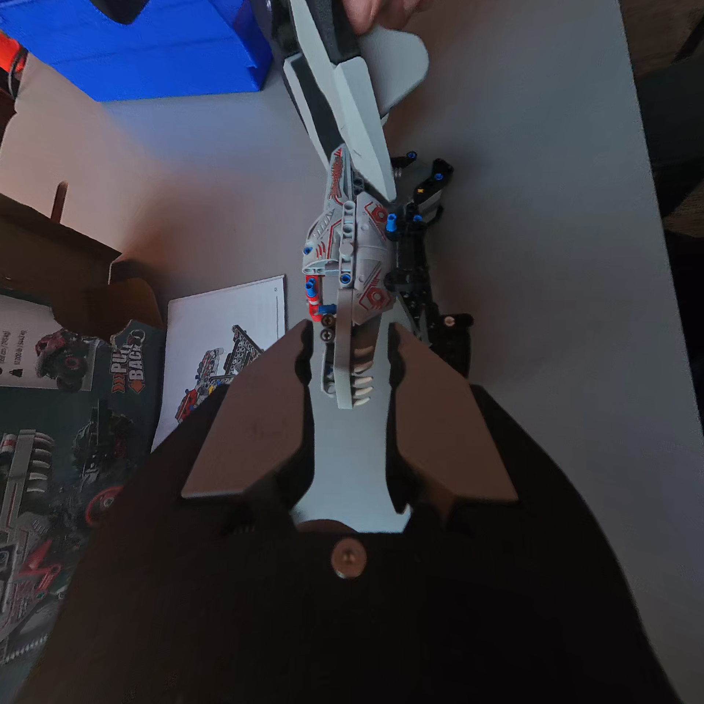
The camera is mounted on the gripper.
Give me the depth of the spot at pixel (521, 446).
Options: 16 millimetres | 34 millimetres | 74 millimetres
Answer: 74 millimetres
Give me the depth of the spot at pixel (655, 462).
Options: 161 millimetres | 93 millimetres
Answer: 161 millimetres
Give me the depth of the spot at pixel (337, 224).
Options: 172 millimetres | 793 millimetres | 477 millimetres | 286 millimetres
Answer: 172 millimetres
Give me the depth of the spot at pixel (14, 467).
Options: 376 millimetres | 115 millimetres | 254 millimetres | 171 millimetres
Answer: 171 millimetres
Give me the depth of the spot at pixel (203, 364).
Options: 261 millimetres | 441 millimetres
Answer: 261 millimetres
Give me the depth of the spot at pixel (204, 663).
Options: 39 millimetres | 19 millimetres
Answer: 39 millimetres
